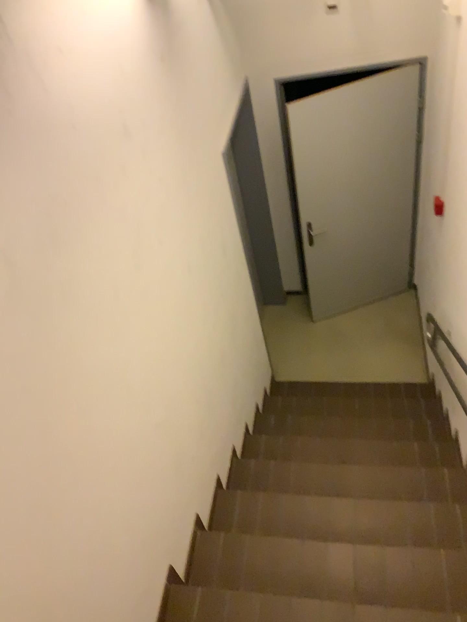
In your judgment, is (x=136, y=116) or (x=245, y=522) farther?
(x=245, y=522)

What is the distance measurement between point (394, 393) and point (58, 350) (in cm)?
307

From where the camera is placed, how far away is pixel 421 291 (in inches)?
167

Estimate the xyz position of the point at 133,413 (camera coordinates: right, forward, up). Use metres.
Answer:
(-0.30, 1.59, -0.33)

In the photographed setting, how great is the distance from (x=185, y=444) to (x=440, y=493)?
131 cm

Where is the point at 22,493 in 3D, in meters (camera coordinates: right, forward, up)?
(-0.43, 1.07, -0.39)

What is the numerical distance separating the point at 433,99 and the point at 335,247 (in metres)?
1.28

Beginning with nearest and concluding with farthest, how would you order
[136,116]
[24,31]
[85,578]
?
[24,31], [85,578], [136,116]

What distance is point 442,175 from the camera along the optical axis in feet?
10.5

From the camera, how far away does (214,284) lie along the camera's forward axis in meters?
2.47

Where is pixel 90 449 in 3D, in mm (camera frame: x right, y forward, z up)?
(-368, 1335, -375)

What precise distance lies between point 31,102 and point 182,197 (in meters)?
0.99

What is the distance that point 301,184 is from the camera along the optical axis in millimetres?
3686

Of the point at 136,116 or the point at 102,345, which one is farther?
the point at 136,116

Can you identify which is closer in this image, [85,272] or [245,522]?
[85,272]

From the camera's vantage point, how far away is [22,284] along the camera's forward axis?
1099 mm

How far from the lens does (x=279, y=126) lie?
3.76 meters

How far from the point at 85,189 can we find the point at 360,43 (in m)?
2.68

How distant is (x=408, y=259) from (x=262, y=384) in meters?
1.88

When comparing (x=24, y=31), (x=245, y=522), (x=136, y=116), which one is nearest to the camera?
(x=24, y=31)

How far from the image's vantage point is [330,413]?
137 inches

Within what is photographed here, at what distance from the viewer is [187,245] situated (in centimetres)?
213

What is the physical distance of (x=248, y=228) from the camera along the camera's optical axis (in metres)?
4.20
